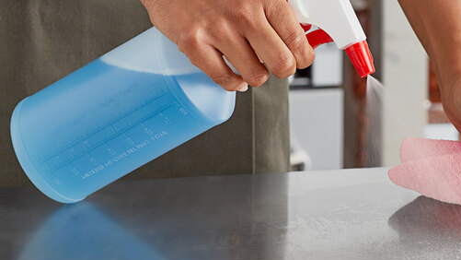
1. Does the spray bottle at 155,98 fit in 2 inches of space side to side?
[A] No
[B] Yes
A
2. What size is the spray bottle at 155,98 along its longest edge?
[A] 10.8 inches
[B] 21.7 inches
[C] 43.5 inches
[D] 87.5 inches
A
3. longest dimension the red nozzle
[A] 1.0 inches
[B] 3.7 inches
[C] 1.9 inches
A
